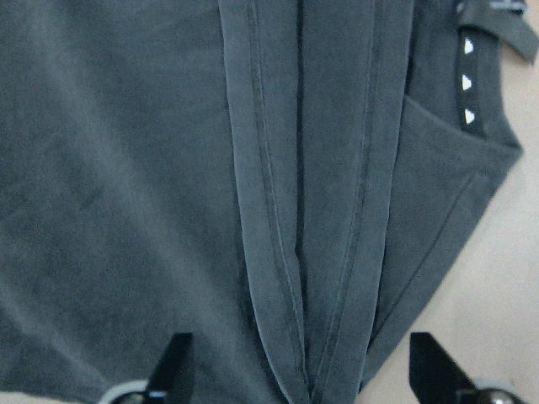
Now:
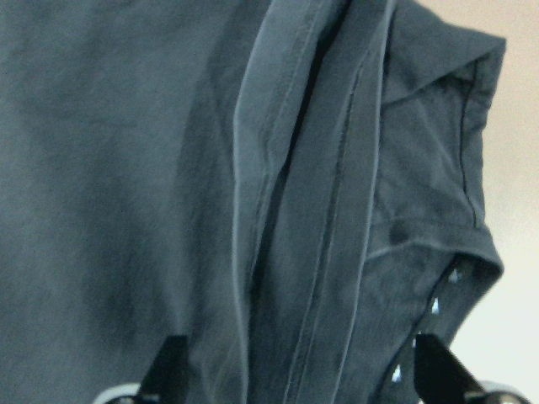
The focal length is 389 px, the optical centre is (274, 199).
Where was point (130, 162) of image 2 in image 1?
out of view
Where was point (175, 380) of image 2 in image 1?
on the gripper
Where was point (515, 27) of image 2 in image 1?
out of view
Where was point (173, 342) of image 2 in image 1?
on the gripper
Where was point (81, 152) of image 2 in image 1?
out of view
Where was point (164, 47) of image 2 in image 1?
out of view
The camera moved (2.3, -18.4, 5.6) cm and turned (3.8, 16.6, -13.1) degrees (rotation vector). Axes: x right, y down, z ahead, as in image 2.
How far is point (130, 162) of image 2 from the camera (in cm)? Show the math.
Match in image 1: out of view, so can't triangulate
Estimated depth ≈ 20.4 cm
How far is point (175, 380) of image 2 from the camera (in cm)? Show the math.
Match in image 1: it moves with the camera, so can't triangulate
Estimated depth ≈ 12.5 cm
